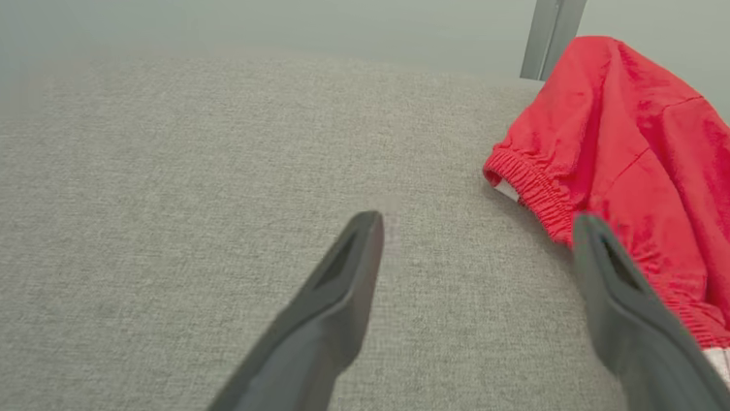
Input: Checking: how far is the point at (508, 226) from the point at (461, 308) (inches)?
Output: About 3 in
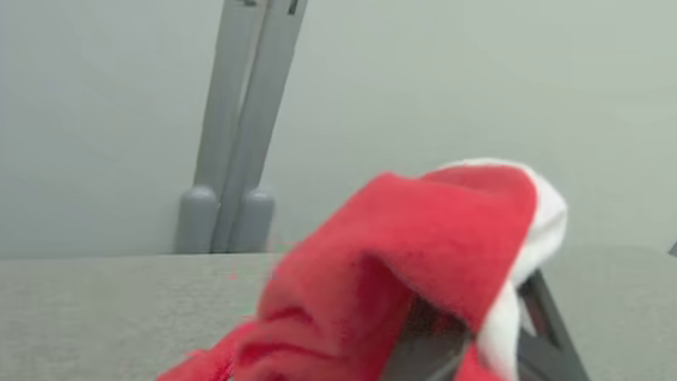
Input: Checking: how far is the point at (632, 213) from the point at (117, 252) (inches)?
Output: About 35 in
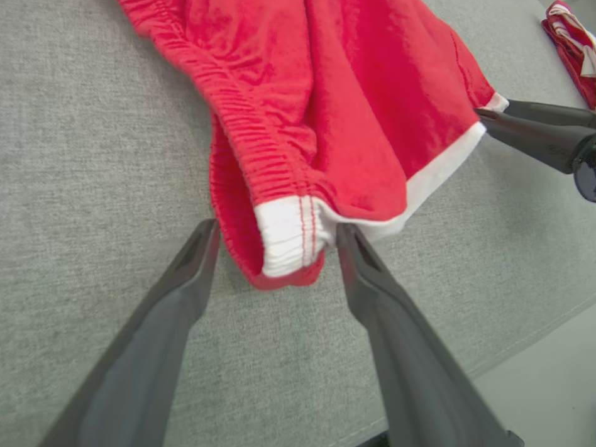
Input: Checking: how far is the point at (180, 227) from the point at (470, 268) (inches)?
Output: About 7 in
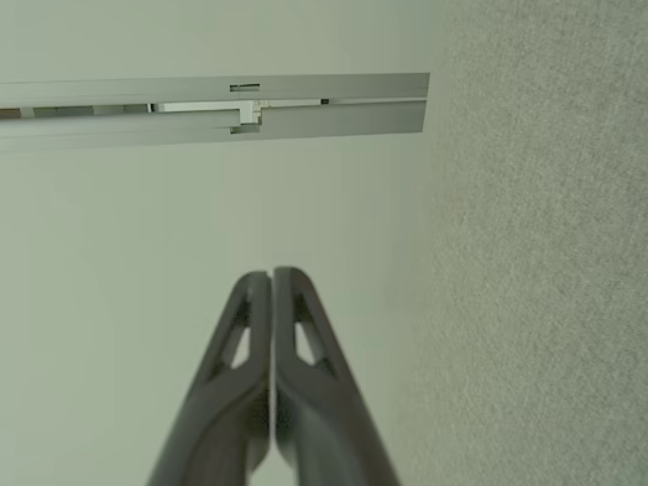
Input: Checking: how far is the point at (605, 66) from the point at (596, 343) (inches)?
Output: About 4 in
